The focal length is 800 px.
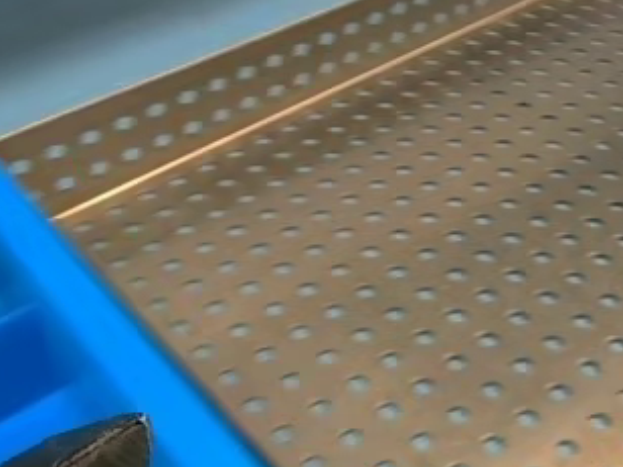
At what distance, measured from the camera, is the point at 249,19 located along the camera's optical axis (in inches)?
17.63

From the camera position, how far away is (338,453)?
237 mm

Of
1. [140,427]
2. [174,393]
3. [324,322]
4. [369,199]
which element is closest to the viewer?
[140,427]

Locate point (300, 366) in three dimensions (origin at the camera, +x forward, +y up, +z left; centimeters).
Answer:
(26.6, -4.5, 0.4)

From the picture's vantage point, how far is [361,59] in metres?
0.404

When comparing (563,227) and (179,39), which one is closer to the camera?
(563,227)

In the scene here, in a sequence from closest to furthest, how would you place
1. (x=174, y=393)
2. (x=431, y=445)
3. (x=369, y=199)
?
(x=174, y=393) < (x=431, y=445) < (x=369, y=199)

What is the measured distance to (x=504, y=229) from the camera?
0.315 m

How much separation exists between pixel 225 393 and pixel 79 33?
10.11 inches

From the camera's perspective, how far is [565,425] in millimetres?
240

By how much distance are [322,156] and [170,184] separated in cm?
6.8

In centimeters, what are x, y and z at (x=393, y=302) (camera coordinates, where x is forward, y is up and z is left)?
(28.8, -2.5, -3.0)

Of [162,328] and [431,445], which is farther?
[162,328]

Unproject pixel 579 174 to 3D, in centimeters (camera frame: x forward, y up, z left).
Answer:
(33.8, 2.4, -11.3)

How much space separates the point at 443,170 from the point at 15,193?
178 mm

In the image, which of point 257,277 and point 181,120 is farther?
point 181,120

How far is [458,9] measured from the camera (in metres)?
0.428

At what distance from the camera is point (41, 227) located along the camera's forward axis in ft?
0.766

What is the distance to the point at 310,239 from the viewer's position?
0.318 meters

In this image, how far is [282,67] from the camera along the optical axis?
38.0cm

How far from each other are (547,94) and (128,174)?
0.199 m

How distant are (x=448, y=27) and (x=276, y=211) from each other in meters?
0.162

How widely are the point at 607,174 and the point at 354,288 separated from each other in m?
0.126
